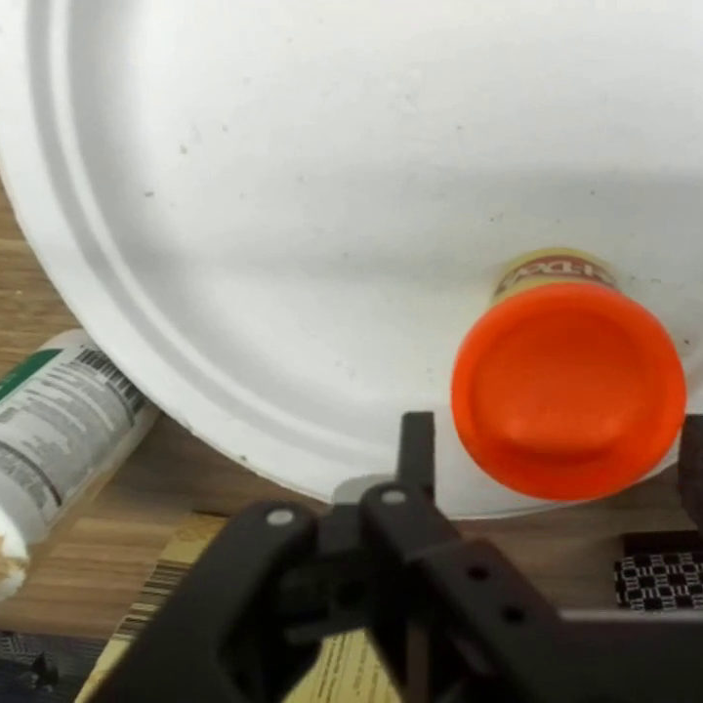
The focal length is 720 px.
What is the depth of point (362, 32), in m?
0.175
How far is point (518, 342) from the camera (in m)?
0.151
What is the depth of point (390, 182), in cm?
19.2
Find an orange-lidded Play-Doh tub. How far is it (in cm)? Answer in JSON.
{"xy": [567, 369], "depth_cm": 15.2}
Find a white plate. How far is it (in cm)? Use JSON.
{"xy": [285, 162], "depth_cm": 19.2}
